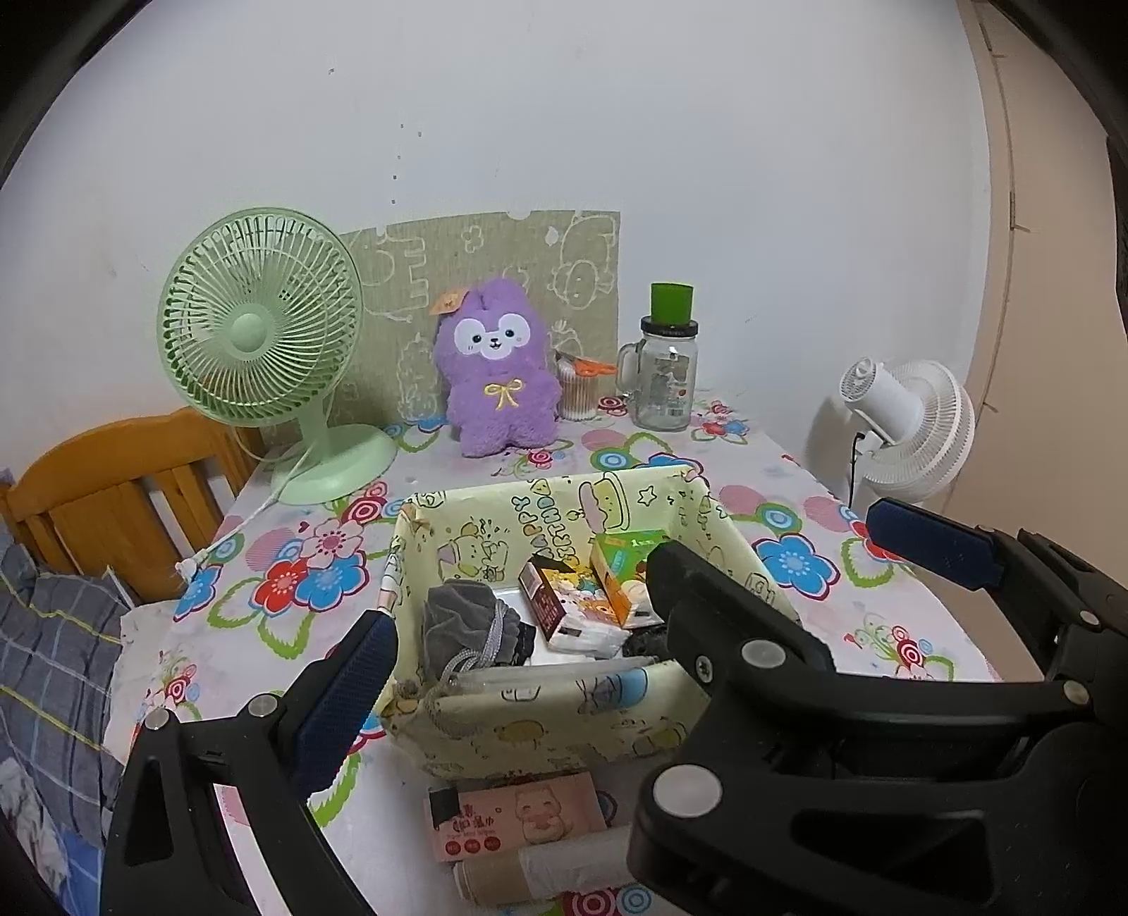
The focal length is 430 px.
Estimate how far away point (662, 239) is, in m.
0.54
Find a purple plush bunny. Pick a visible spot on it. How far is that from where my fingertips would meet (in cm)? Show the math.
Where the fingertips would meet: at (567, 605), depth ≈ 13.1 cm
Purple plush bunny: at (497, 373), depth ≈ 47.5 cm
Forward = object depth − fingertip depth = 47.5 − 13.1 = 34.4 cm
Right of the fingertips ≈ -8.0 cm
Down from the fingertips ≈ -17.0 cm
Distance = √(forward² + right² + down²) = √(34.4² + (-8.0)² + (-17.0)²) = 39.2 cm
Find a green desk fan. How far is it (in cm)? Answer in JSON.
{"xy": [264, 338], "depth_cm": 28.8}
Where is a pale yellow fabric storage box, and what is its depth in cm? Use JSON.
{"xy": [564, 733], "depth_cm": 16.7}
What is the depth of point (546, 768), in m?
0.20
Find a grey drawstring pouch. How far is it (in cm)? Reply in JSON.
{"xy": [464, 626], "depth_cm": 21.5}
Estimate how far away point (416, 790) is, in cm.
19.4
